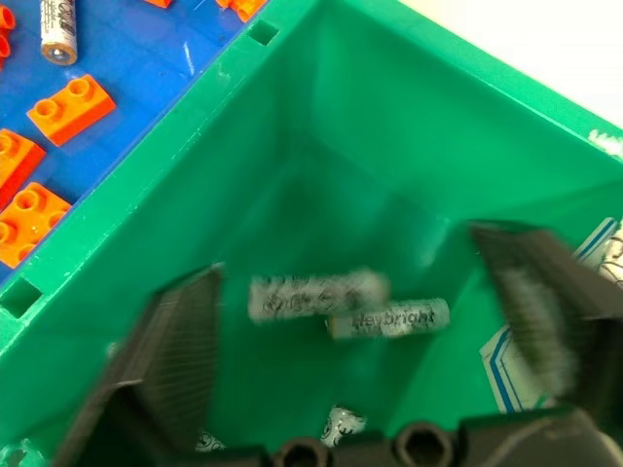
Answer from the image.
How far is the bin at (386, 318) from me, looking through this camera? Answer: 15.7 cm
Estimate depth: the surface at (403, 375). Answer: 16.4 cm
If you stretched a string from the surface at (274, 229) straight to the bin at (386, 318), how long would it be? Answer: 6.3 cm
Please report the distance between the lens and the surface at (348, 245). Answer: 17.7 cm
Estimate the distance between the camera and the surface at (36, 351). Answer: 9.0 cm
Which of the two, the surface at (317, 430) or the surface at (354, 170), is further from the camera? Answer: the surface at (354, 170)
